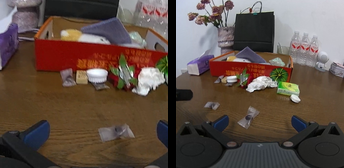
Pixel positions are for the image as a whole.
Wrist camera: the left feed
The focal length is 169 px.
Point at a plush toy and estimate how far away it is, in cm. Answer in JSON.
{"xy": [72, 34], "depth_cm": 37.1}
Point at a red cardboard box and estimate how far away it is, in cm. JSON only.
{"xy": [64, 55], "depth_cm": 32.4}
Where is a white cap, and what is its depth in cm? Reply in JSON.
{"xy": [96, 75], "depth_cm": 31.9}
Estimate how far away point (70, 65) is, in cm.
33.8
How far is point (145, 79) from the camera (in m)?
0.330
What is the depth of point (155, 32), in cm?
50.0
